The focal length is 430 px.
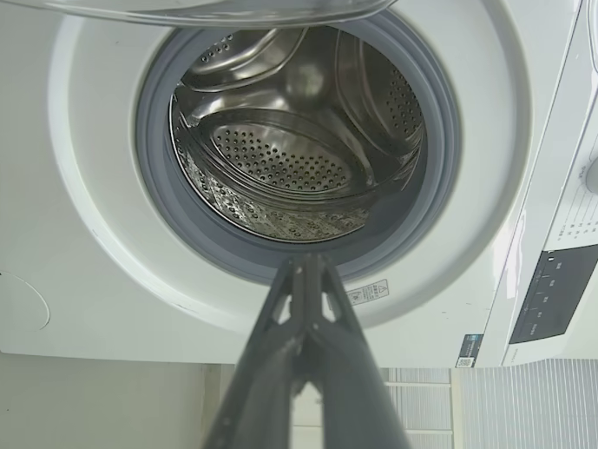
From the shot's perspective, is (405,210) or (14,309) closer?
(405,210)

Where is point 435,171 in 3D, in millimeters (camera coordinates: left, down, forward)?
(-144, -56, 451)

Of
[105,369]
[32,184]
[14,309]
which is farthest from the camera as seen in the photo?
[105,369]

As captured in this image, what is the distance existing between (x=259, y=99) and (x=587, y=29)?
554 millimetres

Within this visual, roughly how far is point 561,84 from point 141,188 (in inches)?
17.61

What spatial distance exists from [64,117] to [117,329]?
291mm

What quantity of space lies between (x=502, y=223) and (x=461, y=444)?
1627 millimetres

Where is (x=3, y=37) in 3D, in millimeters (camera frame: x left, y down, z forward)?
(273, -172, 400)

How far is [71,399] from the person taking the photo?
33.76 inches

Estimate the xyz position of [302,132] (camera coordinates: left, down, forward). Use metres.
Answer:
(-0.006, -0.177, 0.832)

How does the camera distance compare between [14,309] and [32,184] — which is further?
[14,309]

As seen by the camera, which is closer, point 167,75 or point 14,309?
point 167,75

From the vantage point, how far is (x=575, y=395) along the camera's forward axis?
1739mm

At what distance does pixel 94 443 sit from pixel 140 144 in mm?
796

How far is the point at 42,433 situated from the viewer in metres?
0.77

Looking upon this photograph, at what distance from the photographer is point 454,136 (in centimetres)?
43.4

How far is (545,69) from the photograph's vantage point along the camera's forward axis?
1.271ft

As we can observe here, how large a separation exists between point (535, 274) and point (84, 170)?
1.774 ft

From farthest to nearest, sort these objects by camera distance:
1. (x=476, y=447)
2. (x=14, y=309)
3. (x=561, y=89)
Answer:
(x=476, y=447)
(x=14, y=309)
(x=561, y=89)

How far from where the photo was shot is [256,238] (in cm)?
56.8

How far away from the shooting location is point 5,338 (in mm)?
618

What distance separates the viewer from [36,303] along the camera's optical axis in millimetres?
574

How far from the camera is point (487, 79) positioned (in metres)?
0.40
